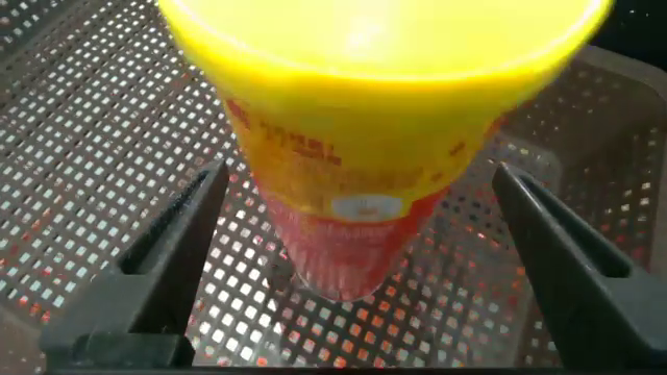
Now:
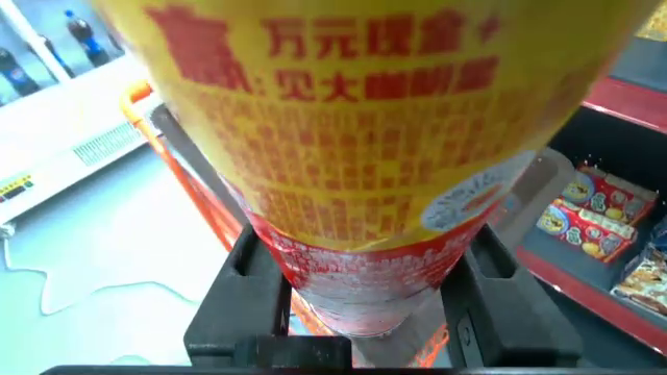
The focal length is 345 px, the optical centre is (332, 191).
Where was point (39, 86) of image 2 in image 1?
out of view
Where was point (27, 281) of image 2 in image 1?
out of view
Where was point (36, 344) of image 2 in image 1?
out of view
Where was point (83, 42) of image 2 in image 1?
out of view
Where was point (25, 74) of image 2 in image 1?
out of view
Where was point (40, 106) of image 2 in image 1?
out of view
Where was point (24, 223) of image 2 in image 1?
out of view
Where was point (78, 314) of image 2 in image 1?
out of view
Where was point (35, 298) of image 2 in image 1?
out of view
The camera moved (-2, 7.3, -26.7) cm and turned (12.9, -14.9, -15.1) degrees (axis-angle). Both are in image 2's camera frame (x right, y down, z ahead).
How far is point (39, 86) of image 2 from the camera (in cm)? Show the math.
In image 1: out of view, so can't triangulate
Depth by eye ≈ 128.4 cm
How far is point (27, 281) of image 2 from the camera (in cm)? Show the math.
In image 1: out of view, so can't triangulate
Depth by eye ≈ 153.2 cm
